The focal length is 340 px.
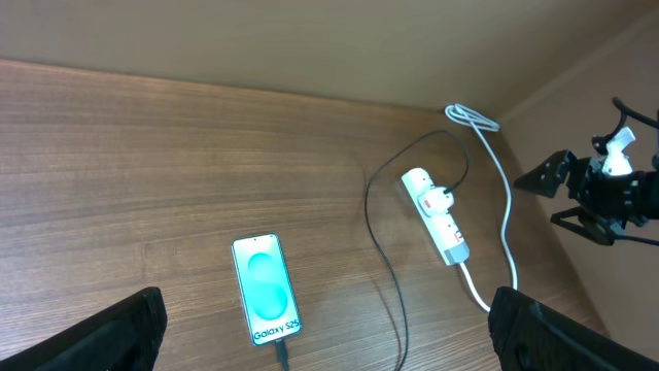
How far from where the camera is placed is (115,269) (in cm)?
40.5

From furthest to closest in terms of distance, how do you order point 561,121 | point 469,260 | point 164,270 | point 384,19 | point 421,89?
1. point 561,121
2. point 421,89
3. point 469,260
4. point 384,19
5. point 164,270

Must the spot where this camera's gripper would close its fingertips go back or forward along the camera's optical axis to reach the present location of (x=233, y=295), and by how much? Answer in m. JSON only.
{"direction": "forward", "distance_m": 0.357}

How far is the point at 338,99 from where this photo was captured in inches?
28.94

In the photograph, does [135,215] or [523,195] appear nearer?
[135,215]

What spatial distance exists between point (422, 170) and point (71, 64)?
2.092 feet

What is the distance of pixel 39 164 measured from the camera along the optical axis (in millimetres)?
421

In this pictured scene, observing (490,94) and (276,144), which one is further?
(490,94)

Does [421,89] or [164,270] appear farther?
[421,89]

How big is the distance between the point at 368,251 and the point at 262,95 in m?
0.355

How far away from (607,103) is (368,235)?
0.667m

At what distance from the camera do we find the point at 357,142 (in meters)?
0.702

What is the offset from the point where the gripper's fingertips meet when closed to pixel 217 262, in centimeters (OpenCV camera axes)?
(-15.5, 7.2, 36.8)

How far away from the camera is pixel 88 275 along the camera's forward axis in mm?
390

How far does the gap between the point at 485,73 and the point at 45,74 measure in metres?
0.849

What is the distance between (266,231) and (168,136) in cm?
21.2

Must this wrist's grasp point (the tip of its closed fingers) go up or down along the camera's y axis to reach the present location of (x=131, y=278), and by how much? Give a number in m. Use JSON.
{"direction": "down", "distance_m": 0.080}

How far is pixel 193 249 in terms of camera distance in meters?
0.456

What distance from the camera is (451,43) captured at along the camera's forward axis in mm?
667

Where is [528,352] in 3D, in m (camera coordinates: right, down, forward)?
(0.049, 0.041, 0.081)

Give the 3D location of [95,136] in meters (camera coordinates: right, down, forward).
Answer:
(-0.332, -0.070, 0.467)

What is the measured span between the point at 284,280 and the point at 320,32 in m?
0.407

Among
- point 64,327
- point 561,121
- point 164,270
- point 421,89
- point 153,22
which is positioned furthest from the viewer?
point 561,121

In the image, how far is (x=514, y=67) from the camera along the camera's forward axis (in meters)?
0.797

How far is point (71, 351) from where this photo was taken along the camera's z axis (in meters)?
0.061

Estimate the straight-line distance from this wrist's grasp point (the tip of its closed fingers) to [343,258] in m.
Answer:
0.469

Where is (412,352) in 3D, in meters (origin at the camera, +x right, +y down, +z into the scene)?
(0.132, 0.267, 0.532)
